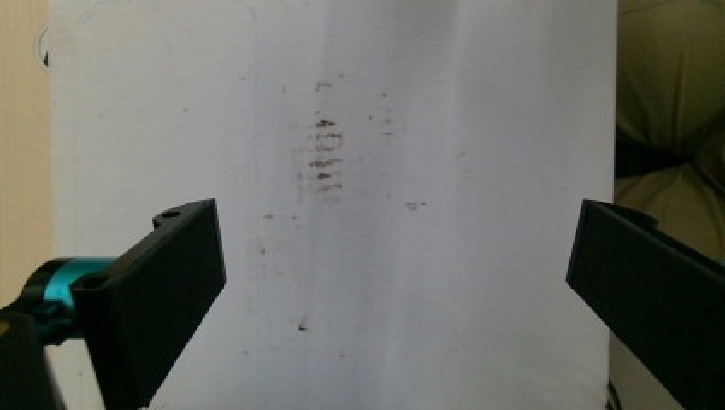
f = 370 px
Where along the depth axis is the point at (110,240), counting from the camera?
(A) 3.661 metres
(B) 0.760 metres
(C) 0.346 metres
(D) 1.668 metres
C
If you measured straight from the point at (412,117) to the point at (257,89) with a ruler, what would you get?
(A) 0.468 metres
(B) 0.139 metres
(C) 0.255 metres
B
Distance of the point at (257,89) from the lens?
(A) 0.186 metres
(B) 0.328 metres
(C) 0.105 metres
B
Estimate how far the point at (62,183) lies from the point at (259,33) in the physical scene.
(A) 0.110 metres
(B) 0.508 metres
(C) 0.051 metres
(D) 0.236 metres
D
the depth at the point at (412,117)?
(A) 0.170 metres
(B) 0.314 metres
B
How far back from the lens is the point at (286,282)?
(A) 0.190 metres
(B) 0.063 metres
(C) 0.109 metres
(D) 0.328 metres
D
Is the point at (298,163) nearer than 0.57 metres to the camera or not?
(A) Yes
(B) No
A
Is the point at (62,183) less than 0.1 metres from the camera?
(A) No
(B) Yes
A
